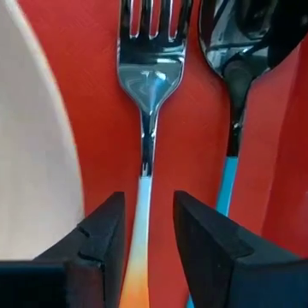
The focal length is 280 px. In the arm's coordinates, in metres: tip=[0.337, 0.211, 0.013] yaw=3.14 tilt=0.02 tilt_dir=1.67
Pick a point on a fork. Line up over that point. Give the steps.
Fork: at (146, 95)
Spot straight below the gripper: (149, 186)
Gap right in the image ~ -0.002 m
Gap up in the image ~ 0.039 m
Image right, in the arm's axes = (cos(yaw), sin(yaw)) = (cos(3.14), sin(3.14)) = (-1.000, 0.002)
Image up, in the arm's axes = (-sin(yaw), cos(yaw)) = (-0.002, -1.000)
Move = gap right * image right + gap up * image up = -0.002 * (-1.000, 0.002) + 0.039 * (-0.002, -1.000) = (0.002, -0.039) m
New position = tip + move = (0.337, 0.211) + (0.002, -0.039) = (0.339, 0.172) m
Length of the move = sqrt(0.002**2 + (-0.039)**2) = 0.039 m
Lined up to begin with (within 0.02 m)? 0.039 >= 0.02, so no
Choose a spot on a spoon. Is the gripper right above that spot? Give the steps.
Spoon: at (249, 51)
Spot straight below the gripper: (149, 186)
Gap right in the image ~ 0.037 m
Gap up in the image ~ 0.055 m
Image right, in the arm's axes = (cos(yaw), sin(yaw)) = (cos(3.14), sin(3.14)) = (-1.000, 0.002)
Image up, in the arm's axes = (-sin(yaw), cos(yaw)) = (-0.002, -1.000)
Move = gap right * image right + gap up * image up = 0.037 * (-1.000, 0.002) + 0.055 * (-0.002, -1.000) = (-0.037, -0.055) m
New position = tip + move = (0.337, 0.211) + (-0.037, -0.055) = (0.300, 0.156) m
Length of the move = sqrt((-0.037)**2 + (-0.055)**2) = 0.066 m
Lined up (within 0.02 m)? 0.066 >= 0.02, so no
